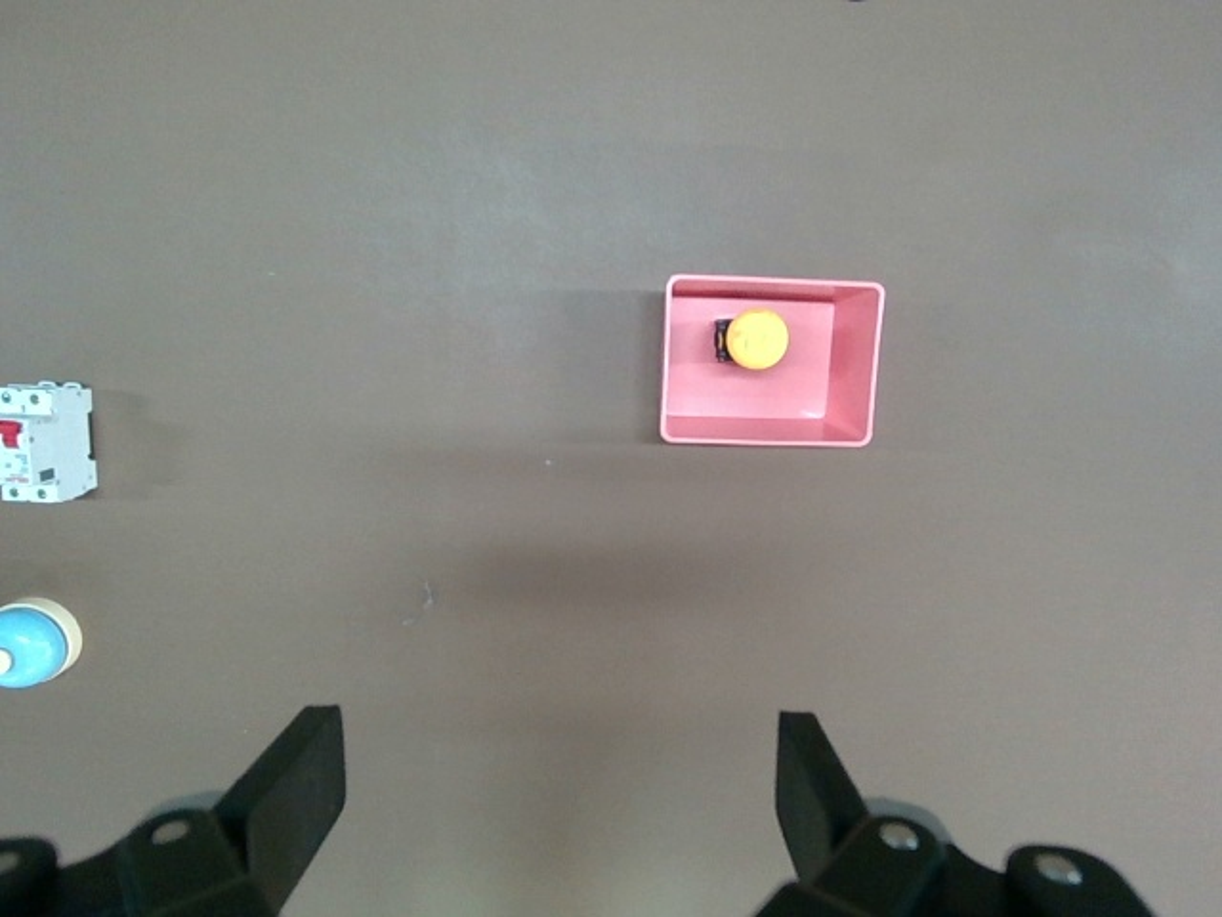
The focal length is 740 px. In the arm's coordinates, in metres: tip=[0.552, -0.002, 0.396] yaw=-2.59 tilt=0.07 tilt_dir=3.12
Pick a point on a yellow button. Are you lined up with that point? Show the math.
Yellow button: pixel (757, 335)
Where the gripper would land: (567, 460)
Error right in the picture: about 0.122 m
Error up in the picture: about 0.091 m
Picture right, in the arm's axes = (cos(yaw), sin(yaw)) = (cos(-2.59), sin(-2.59)) = (-0.852, -0.524)
Picture up, in the arm's axes = (-sin(yaw), cos(yaw)) = (0.524, -0.852)
Move = error right * picture right + error up * picture up = 0.122 * (-0.852, -0.524) + 0.091 * (0.524, -0.852) = (-0.056, -0.141) m
New position = tip + move = (0.552, -0.002) + (-0.056, -0.141) = (0.496, -0.143) m
Length of the move = sqrt((-0.056)^2 + (-0.141)^2) = 0.152 m
Lined up (within 0.02 m)? 0.152 >= 0.02, so no
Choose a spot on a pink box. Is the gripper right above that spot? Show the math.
Pink box: pixel (812, 400)
Where the gripper would land: (567, 460)
Error right in the picture: about 0.187 m
Error up in the picture: about 0.044 m
Picture right, in the arm's axes = (cos(yaw), sin(yaw)) = (cos(-2.59), sin(-2.59)) = (-0.852, -0.524)
Picture up, in the arm's axes = (-sin(yaw), cos(yaw)) = (0.524, -0.852)
Move = error right * picture right + error up * picture up = 0.187 * (-0.852, -0.524) + 0.044 * (0.524, -0.852) = (-0.136, -0.135) m
New position = tip + move = (0.552, -0.002) + (-0.136, -0.135) = (0.416, -0.137) m
Length of the move = sqrt((-0.136)^2 + (-0.135)^2) = 0.192 m
Lined up (within 0.02 m)? 0.192 >= 0.02, so no
